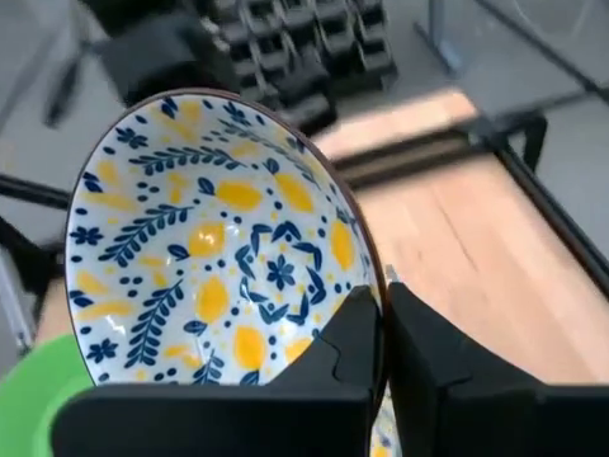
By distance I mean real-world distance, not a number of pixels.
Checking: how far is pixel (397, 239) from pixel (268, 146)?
~47.1 centimetres.
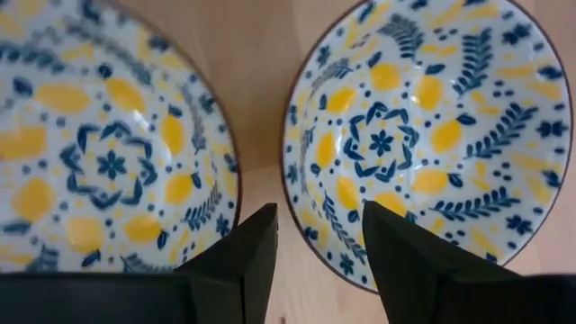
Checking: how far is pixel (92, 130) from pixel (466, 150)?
~18.3 centimetres.
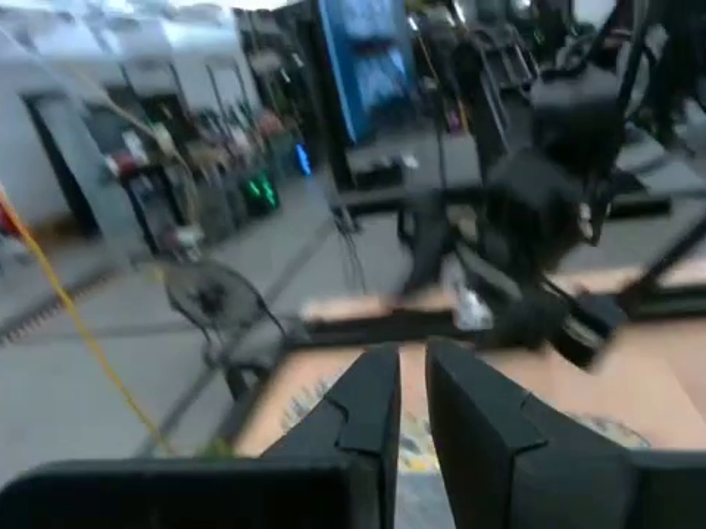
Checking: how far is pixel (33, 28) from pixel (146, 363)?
~352.7 centimetres.
